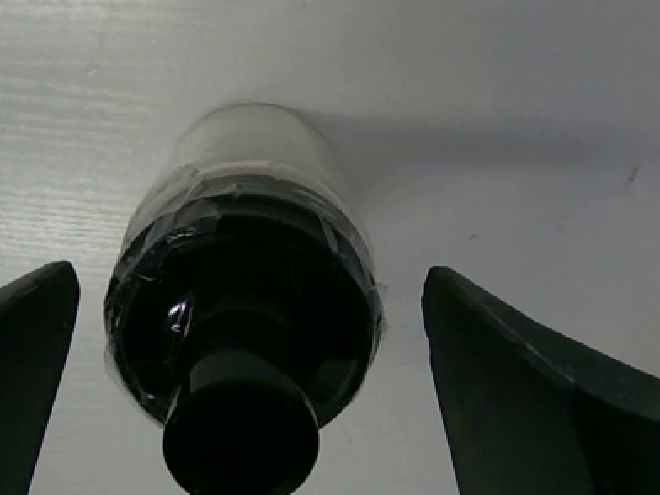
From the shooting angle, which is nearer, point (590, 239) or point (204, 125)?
point (204, 125)

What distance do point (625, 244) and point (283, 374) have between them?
18.9 cm

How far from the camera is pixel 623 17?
0.223 metres

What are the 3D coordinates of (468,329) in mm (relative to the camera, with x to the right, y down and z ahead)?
(24, 14, 120)

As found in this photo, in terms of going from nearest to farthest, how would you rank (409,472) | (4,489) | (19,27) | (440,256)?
(4,489), (19,27), (440,256), (409,472)

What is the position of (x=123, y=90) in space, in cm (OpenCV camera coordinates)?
(-6.9, -5.3, 21.4)

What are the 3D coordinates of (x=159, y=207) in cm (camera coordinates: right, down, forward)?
(-3.6, -0.8, 13.6)

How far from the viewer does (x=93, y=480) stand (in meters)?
0.272

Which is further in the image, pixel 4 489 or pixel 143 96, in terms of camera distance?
pixel 143 96

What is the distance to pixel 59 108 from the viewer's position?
0.214m

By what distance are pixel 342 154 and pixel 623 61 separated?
0.100 meters

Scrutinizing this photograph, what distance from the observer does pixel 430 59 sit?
0.727ft

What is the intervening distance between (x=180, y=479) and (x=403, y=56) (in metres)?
0.160

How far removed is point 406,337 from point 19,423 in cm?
16.7

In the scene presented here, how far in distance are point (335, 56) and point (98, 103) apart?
0.082m

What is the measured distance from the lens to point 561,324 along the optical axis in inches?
10.42

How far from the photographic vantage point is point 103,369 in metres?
0.253

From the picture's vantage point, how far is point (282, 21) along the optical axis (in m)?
0.212

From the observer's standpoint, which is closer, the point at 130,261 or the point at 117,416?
the point at 130,261

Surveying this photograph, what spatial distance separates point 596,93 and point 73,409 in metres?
0.227

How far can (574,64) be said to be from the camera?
0.227 m

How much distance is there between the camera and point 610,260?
25.6 cm

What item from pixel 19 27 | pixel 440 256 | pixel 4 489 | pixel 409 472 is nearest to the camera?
pixel 4 489
